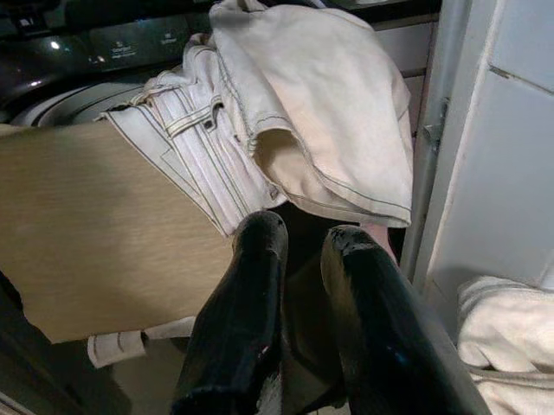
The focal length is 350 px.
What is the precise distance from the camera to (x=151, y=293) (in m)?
0.45

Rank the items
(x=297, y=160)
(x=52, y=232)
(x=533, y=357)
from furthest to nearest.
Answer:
(x=52, y=232) → (x=297, y=160) → (x=533, y=357)

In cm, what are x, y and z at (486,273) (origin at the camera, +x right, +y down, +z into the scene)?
(20.4, 6.8, 33.2)

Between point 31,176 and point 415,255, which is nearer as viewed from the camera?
point 31,176

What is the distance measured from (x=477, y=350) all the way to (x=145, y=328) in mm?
410

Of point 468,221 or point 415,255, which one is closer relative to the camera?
point 468,221

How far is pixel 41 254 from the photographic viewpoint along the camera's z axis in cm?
40.8

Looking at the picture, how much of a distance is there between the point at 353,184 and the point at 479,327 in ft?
0.49

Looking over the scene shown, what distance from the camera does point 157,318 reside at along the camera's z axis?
0.48 meters

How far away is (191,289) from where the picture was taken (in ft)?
1.50

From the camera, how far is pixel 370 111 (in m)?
0.33

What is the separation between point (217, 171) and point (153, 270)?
0.18 m

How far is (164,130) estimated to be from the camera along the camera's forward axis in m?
0.34

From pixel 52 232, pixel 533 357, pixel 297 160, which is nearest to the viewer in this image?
pixel 533 357

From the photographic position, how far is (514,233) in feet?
0.94

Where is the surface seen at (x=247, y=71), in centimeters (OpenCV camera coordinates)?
(-2.6, -12.3, 32.4)

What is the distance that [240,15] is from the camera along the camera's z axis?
38.6 centimetres

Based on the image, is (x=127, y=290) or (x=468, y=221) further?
(x=127, y=290)

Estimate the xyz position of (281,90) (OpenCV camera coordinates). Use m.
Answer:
(0.006, -0.104, 0.319)

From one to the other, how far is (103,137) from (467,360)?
0.37 m

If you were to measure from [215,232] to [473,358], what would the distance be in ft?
0.92

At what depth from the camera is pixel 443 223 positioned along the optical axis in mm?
386

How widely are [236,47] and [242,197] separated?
15.0 centimetres
